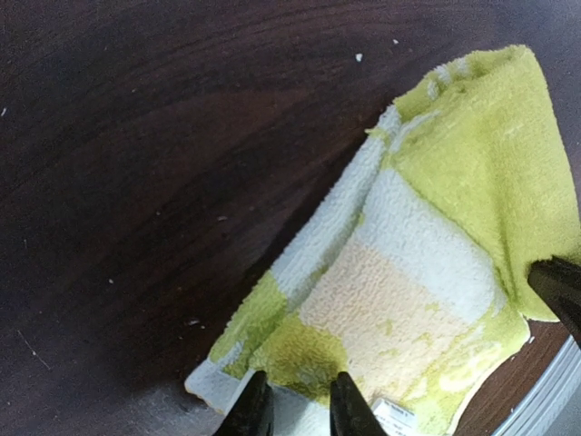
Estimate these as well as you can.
The lemon towel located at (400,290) lies to the gripper's right.
To line the gripper up with the lemon towel in its own frame, it must move 28 mm up.
In its own frame, the gripper should go toward the white label by 38 mm to the right and 26 mm down.
Only counting the approach direction, the lemon towel is forward of the fingertip plane by 16 mm.
From the viewpoint of this photo, the white label is 102 mm away.
